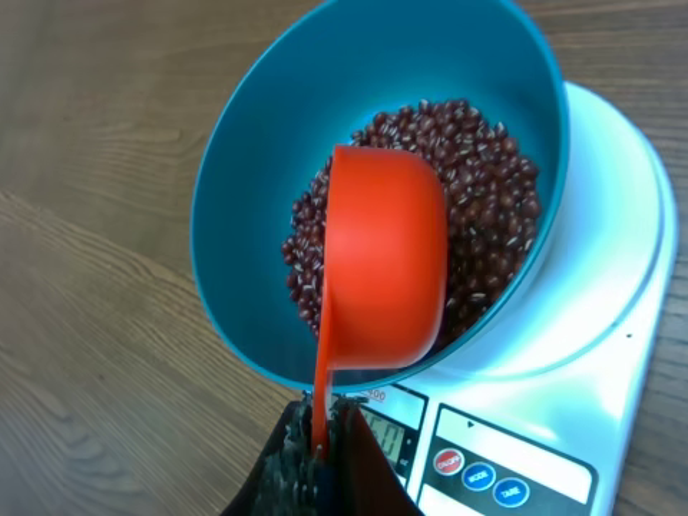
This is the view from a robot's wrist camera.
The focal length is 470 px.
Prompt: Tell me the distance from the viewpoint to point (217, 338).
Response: 34.2 cm

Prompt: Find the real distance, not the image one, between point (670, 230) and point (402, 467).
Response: 15.8 cm

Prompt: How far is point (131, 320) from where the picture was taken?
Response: 40.6 cm

